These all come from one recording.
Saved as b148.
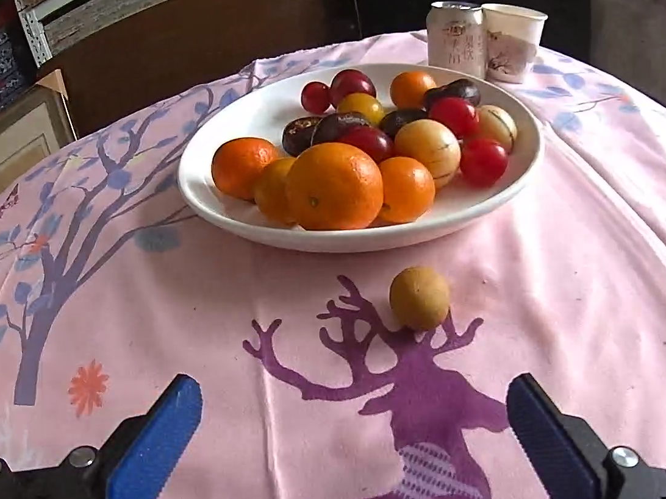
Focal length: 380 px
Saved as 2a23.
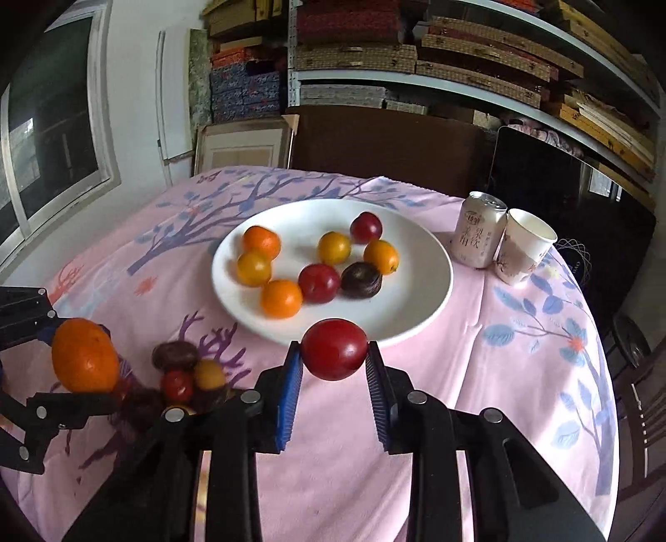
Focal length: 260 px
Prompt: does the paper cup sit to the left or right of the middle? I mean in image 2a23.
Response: Right.

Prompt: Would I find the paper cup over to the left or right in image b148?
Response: Right.

